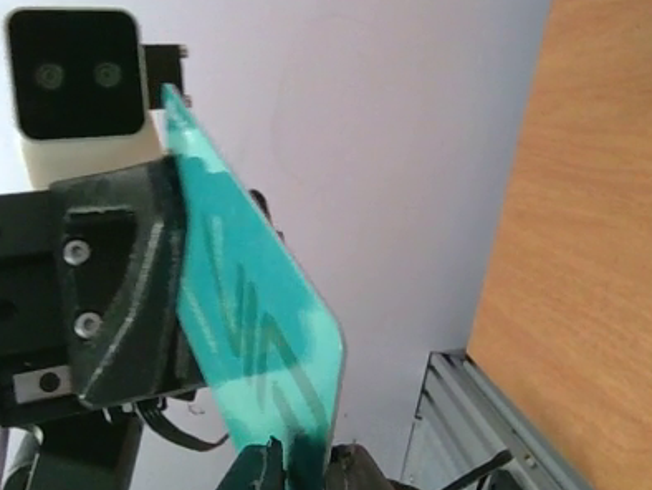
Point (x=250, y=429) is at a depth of 12 centimetres.
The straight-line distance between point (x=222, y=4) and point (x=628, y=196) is 40 centimetres.
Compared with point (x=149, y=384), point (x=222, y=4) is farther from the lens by 43 centimetres.
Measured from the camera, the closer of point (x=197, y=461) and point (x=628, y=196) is point (x=628, y=196).
